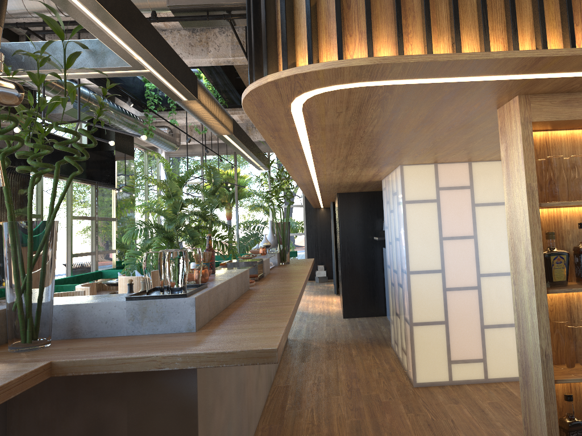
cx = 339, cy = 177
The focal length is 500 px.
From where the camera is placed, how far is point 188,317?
225 centimetres

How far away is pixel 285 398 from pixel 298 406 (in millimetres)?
254

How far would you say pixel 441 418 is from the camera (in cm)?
381

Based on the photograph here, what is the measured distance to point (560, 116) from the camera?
2256 millimetres

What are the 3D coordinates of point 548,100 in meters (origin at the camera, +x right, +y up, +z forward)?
(0.94, 0.35, 2.26)

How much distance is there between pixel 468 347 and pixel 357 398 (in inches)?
43.5

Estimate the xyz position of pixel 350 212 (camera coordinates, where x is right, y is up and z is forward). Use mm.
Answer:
(185, -564, 8268)

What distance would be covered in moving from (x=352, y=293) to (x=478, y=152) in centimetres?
458

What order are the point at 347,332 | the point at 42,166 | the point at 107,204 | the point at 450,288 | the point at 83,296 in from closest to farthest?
the point at 42,166 → the point at 83,296 → the point at 450,288 → the point at 347,332 → the point at 107,204

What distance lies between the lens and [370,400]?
14.0 feet

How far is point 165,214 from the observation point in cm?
1068

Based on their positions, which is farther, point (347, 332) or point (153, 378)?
point (347, 332)

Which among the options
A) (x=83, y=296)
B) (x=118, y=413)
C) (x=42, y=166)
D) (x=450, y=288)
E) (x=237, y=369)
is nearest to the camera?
(x=42, y=166)

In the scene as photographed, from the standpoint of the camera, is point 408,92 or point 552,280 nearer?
point 408,92

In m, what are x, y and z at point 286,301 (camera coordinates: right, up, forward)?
(-0.32, -0.74, 3.02)

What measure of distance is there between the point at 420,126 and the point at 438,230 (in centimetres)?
203

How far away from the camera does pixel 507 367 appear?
459cm

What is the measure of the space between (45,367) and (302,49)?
1.47 metres

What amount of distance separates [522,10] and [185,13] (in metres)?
3.21

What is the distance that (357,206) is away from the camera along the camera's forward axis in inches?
326

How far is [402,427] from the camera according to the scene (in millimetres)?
3680

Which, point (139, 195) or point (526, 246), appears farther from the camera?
point (139, 195)

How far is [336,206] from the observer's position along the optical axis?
31.5 ft
